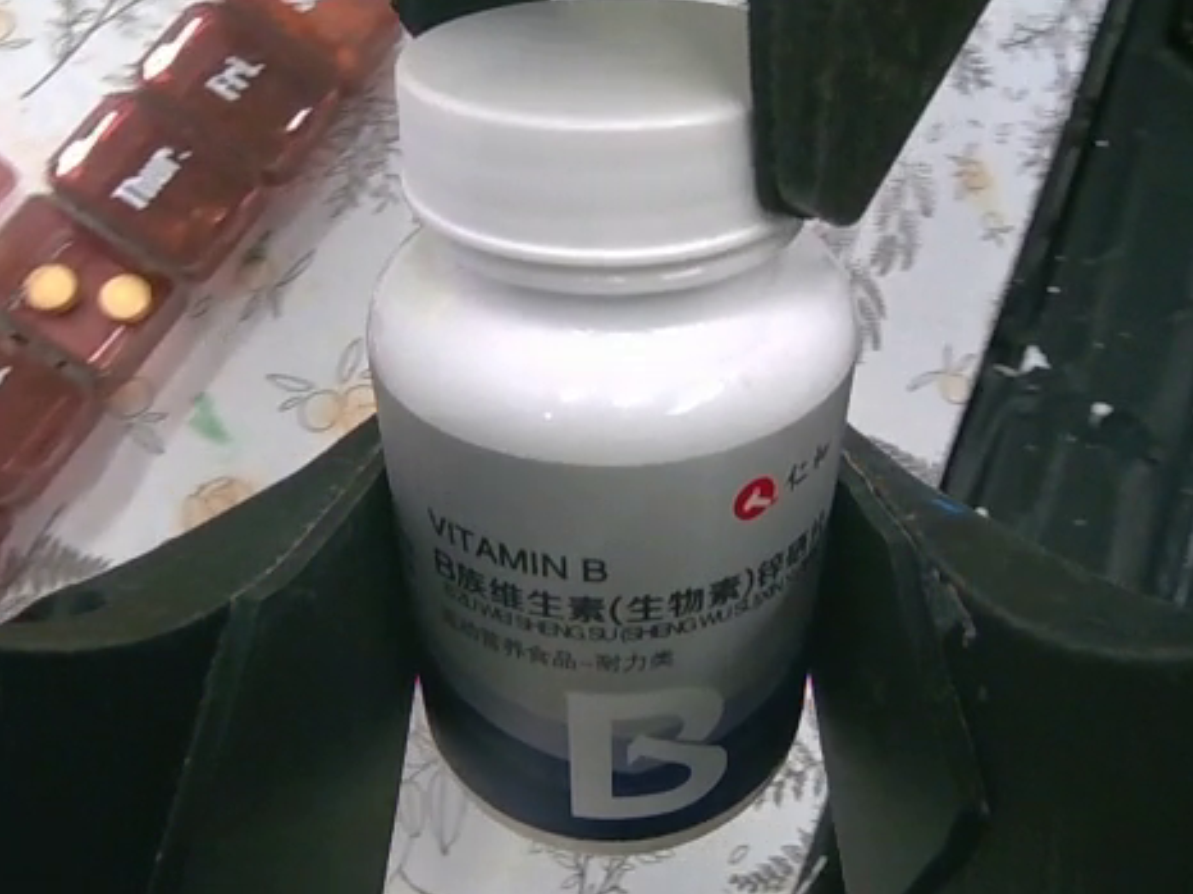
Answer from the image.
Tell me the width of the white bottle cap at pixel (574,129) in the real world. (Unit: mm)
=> From the image, the width of the white bottle cap at pixel (574,129) is estimated at 30 mm.
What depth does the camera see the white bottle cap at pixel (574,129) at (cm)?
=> The white bottle cap at pixel (574,129) has a depth from the camera of 7.8 cm.
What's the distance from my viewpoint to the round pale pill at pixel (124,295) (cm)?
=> The z-distance from the camera to the round pale pill at pixel (124,295) is 22.2 cm.
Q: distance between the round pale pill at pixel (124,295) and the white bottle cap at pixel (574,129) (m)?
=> The vector from the round pale pill at pixel (124,295) to the white bottle cap at pixel (574,129) has a length of 0.180 m.
